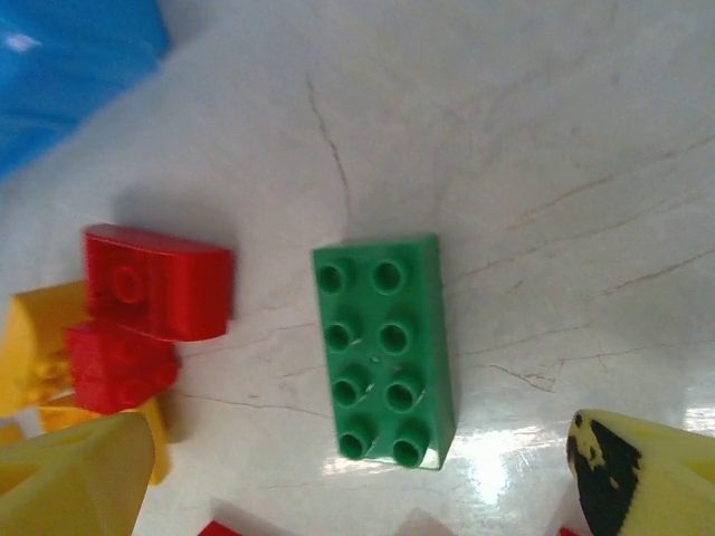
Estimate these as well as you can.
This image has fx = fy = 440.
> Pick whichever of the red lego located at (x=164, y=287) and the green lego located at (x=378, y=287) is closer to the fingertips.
the green lego
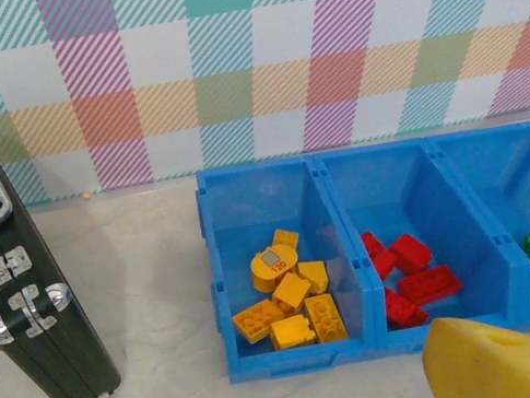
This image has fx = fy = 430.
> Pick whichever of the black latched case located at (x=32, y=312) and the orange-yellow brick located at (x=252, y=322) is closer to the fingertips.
the black latched case
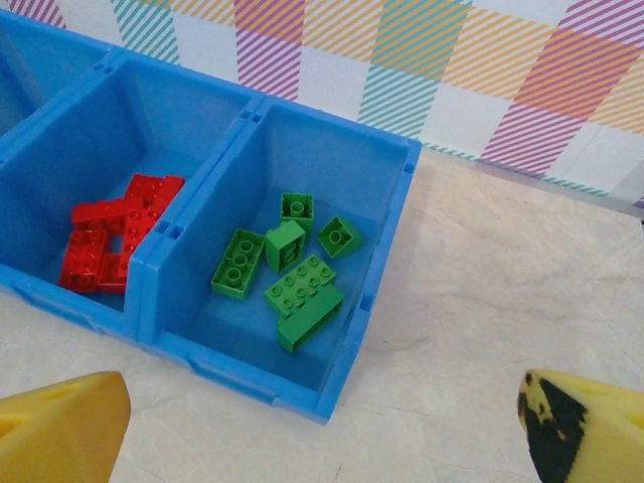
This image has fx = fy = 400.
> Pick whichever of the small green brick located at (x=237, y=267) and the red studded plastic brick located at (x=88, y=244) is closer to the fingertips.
the small green brick
